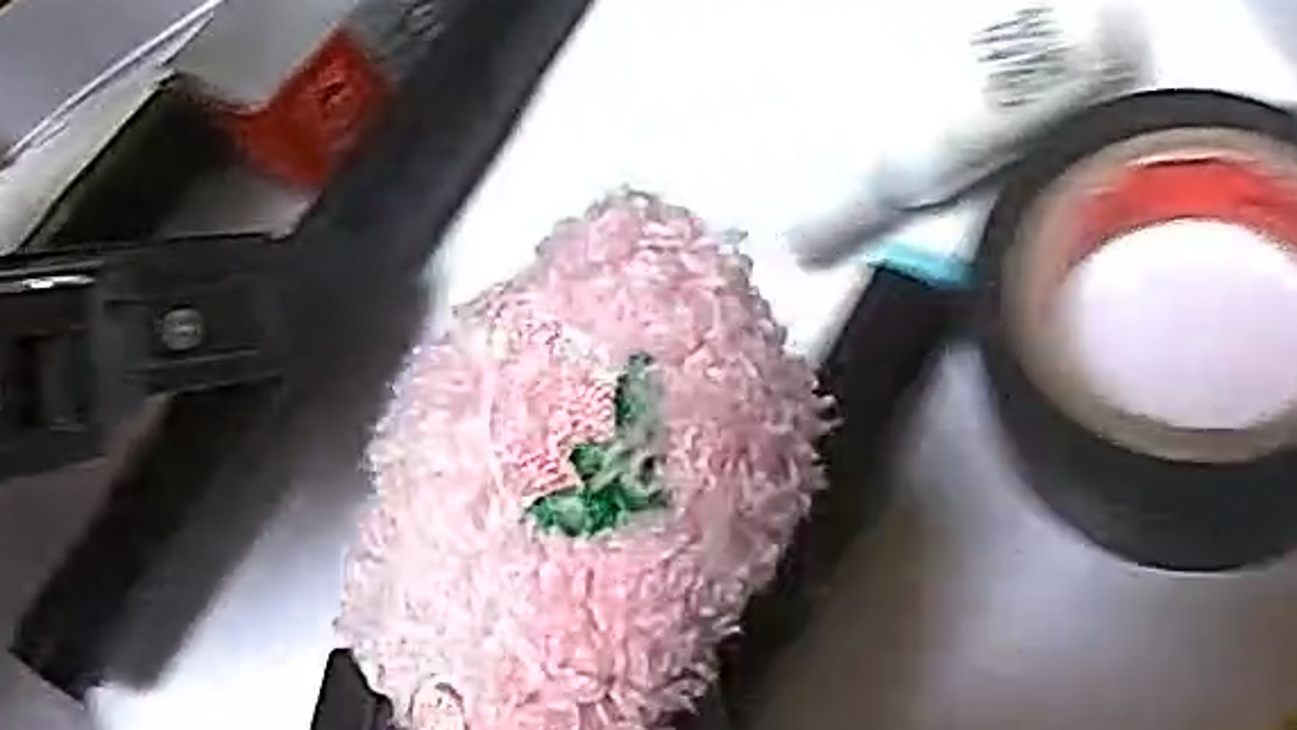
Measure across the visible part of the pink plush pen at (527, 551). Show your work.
Real size ~ 3.2 cm
Edge pixels: (365, 467), (721, 652)
Apparent size = sqrt((721 - 365)**2 + (652 - 467)**2) = 401 px
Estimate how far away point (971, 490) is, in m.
0.16
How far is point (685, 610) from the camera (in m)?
0.10
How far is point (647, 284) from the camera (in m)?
0.10
